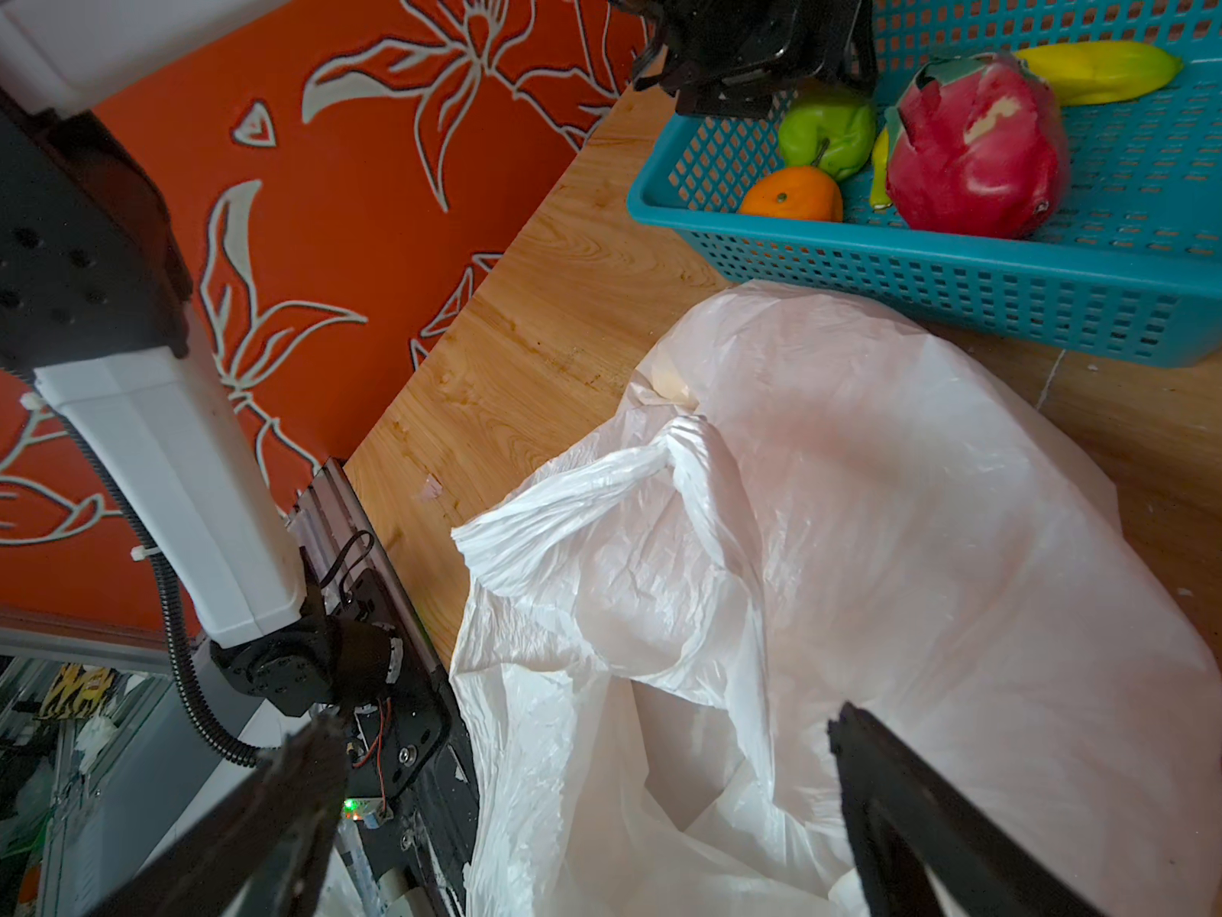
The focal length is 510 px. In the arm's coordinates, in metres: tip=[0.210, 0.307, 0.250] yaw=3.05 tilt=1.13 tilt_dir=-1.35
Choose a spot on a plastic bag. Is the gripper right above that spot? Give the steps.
Plastic bag: at (661, 571)
Going straight down, the gripper lands at: (759, 762)
Gap right in the image ≈ -0.018 m
Gap up in the image ≈ 0.057 m
Image right, in the arm's axes = (cos(yaw), sin(yaw)) = (cos(3.05), sin(3.05)) = (-0.996, 0.091)
Image up, in the arm's axes = (-sin(yaw), cos(yaw)) = (-0.091, -0.996)
Move = gap right · image right + gap up · image up = -0.018 · (-0.996, 0.091) + 0.057 · (-0.091, -0.996) = (0.013, -0.058) m
Goal = tip + move = (0.210, 0.307) + (0.013, -0.058) = (0.223, 0.249) m
Length of the move = √(0.013² + (-0.058)²) = 0.059 m
Lined up (within 0.02 m)? 0.059 ≥ 0.02, so no
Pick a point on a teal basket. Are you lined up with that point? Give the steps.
Teal basket: at (1191, 237)
Going straight down, the gripper lands at: (759, 762)
Gap right in the image ≈ 0.235 m
Gap up in the image ≈ 0.221 m
Image right, in the arm's axes = (cos(yaw), sin(yaw)) = (cos(3.05), sin(3.05)) = (-0.996, 0.091)
Image up, in the arm's axes = (-sin(yaw), cos(yaw)) = (-0.091, -0.996)
Move = gap right · image right + gap up · image up = 0.235 · (-0.996, 0.091) + 0.221 · (-0.091, -0.996) = (-0.254, -0.199) m
Goal = tip + move = (0.210, 0.307) + (-0.254, -0.199) = (-0.044, 0.108) m
Length of the move = √((-0.254)² + (-0.199)²) = 0.323 m
Lined up (within 0.02 m)? 0.323 ≥ 0.02, so no
